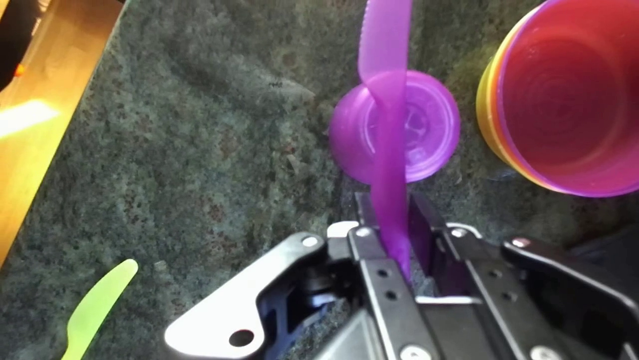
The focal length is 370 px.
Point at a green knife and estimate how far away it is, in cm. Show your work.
Position in the image: (92, 310)
Edge pixels: (82, 299), (106, 315)
Size in the image = √((106 - 82)² + (315 - 299)²) = 29 px
Actual size ≈ 2.2 cm
Distance from the camera = focal length · actual size / size in the image = 370 · 2.2 / 29 = 28.1 cm
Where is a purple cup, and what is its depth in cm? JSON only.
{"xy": [431, 123], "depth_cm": 18.4}
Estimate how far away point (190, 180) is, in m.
0.27
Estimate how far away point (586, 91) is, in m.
0.25
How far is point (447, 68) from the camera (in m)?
0.26
